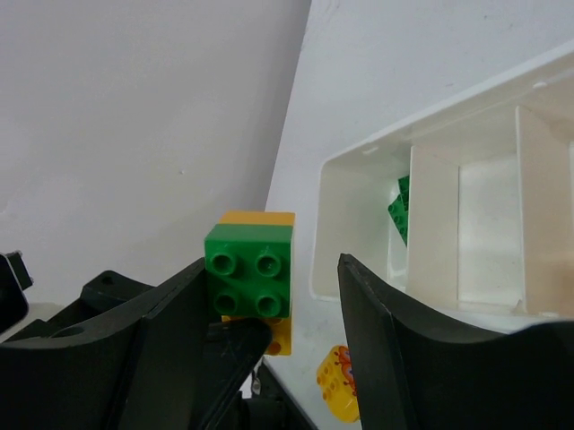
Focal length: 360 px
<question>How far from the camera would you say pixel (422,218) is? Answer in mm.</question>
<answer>~285 mm.</answer>
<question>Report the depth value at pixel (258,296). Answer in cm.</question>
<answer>~13.2 cm.</answer>
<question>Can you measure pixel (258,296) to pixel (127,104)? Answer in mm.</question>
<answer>~633 mm.</answer>
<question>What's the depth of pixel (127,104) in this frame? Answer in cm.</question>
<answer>~64.5 cm.</answer>
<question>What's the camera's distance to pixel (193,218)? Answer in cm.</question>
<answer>~72.7 cm.</answer>
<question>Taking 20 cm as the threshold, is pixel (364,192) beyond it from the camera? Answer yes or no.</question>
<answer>Yes.</answer>
